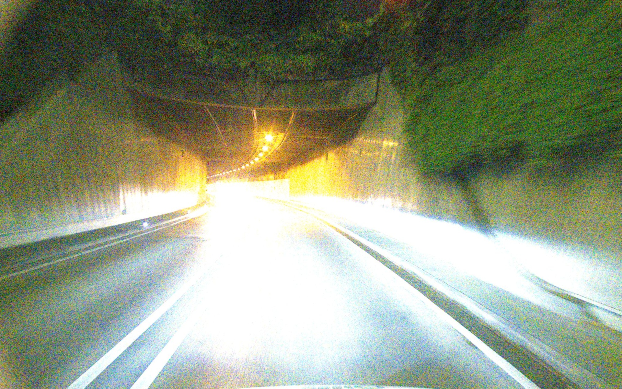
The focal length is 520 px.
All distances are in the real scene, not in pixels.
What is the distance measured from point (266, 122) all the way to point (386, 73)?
1063 cm

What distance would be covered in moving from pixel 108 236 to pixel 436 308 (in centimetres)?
1105

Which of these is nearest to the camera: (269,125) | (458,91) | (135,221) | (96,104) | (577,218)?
(577,218)

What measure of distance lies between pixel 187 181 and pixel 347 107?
59.2 ft

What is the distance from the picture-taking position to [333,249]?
1423 cm

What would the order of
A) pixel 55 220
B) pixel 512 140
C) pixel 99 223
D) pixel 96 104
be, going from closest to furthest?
pixel 512 140
pixel 55 220
pixel 96 104
pixel 99 223

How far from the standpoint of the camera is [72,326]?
5.82m

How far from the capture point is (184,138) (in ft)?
110

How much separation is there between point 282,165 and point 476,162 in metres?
59.6

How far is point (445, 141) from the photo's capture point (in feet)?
31.4

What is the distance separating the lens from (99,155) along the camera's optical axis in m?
16.7

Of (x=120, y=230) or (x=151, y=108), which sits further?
(x=151, y=108)

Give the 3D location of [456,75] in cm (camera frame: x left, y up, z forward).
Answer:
(-278, 217, 1031)

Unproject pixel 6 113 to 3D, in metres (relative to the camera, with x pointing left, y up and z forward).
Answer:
(6.29, 1.50, 10.63)

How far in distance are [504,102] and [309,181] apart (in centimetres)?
3807

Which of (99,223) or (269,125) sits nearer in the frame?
(99,223)

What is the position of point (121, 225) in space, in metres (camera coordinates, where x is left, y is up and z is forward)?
(7.10, -1.19, 19.07)

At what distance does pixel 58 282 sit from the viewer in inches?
332

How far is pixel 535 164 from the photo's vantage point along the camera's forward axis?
241 inches

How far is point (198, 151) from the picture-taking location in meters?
42.6

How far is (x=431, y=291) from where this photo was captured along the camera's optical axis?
27.1ft

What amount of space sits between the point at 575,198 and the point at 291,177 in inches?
2082

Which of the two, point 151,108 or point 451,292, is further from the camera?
point 151,108
